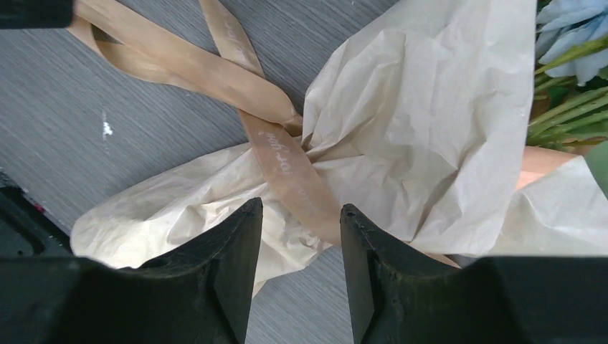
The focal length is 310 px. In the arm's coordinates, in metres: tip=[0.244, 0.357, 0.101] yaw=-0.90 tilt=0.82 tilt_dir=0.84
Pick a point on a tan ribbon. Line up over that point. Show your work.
Tan ribbon: pixel (153, 55)
Where the gripper would land: (306, 201)
Offset right in the image ~ -0.130 m
Offset up in the image ~ 0.100 m
Image right, in the arm's axes = (cos(yaw), sin(yaw)) = (cos(-0.90), sin(-0.90)) = (0.622, -0.783)
Image up, in the arm's axes = (-sin(yaw), cos(yaw)) = (0.783, 0.622)
Move = offset right * image right + offset up * image up = -0.130 * (0.622, -0.783) + 0.100 * (0.783, 0.622) = (-0.003, 0.164) m
Goal = tip + move = (0.244, 0.357) + (-0.003, 0.164) = (0.241, 0.521) m
Length of the move = sqrt((-0.003)**2 + 0.164**2) = 0.164 m
Lined up before the move (within 0.02 m)? 0.164 >= 0.02, so no
